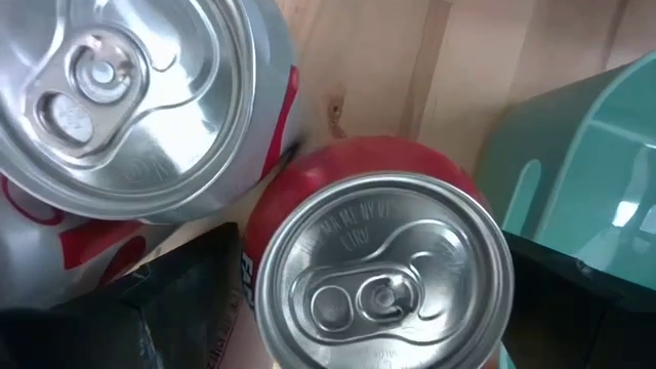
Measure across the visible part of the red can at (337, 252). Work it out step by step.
Physical size ≈ 5.9 cm
Endpoints: (243, 252), (507, 252)
Apparent size = 507 - 243 = 264 px
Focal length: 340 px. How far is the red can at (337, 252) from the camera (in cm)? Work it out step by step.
Distance from the camera = focal length × physical size / apparent size = 340 × 5.9 / 264 = 7.6 cm
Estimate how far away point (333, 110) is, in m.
0.181
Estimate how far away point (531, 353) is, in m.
0.077
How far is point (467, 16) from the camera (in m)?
0.174
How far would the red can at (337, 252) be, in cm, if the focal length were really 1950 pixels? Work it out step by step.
Distance from the camera = focal length × physical size / apparent size = 1950 × 5.9 / 264 = 43.6 cm
